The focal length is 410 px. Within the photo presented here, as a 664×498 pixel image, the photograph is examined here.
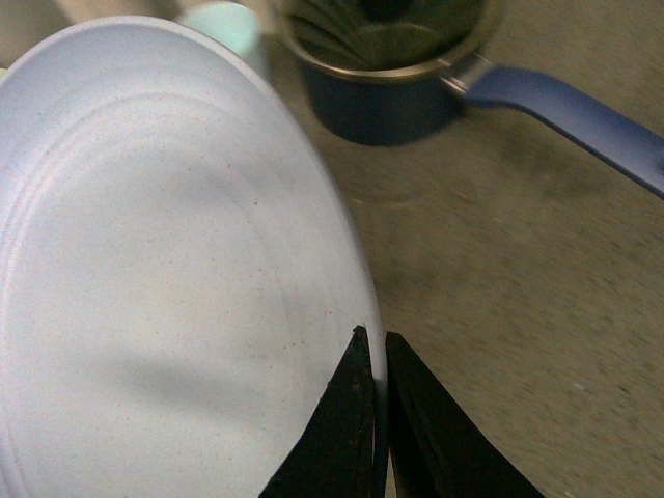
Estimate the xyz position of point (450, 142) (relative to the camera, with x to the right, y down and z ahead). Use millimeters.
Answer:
(103, -97, 357)

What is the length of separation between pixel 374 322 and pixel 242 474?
2.96 inches

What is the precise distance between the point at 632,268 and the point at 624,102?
154 millimetres

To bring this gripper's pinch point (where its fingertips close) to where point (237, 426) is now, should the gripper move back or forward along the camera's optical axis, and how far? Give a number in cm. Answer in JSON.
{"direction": "forward", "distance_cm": 2.9}

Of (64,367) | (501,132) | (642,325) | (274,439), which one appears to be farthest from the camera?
(501,132)

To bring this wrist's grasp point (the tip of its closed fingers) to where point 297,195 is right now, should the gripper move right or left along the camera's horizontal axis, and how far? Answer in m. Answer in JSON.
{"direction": "left", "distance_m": 0.018}

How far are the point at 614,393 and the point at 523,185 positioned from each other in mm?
164

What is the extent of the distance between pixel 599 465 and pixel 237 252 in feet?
0.86

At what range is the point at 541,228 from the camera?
1.037ft

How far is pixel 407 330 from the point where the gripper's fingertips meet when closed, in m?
0.21

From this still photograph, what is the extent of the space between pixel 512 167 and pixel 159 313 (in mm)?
302

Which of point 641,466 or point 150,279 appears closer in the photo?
point 150,279

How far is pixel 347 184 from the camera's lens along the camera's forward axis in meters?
0.35

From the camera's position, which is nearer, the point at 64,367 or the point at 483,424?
the point at 64,367

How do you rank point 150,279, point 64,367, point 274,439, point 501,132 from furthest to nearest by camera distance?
point 501,132 → point 64,367 → point 150,279 → point 274,439

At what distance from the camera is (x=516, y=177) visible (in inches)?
13.22

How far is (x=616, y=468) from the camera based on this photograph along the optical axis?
9.81 inches

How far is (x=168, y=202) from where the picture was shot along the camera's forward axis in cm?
14.3

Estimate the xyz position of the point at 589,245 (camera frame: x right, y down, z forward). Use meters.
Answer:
(0.192, -0.006, 0.306)

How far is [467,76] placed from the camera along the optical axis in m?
0.29

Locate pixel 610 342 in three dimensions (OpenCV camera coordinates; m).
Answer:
(0.189, 0.060, 0.277)

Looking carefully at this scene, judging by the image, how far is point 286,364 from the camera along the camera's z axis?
0.400ft

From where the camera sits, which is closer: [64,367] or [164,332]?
[164,332]

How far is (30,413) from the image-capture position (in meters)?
0.17

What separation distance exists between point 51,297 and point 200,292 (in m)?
0.08

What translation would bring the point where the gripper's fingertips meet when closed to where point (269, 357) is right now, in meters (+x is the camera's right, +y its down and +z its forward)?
(-0.027, 0.009, 0.024)

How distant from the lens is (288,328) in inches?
4.79
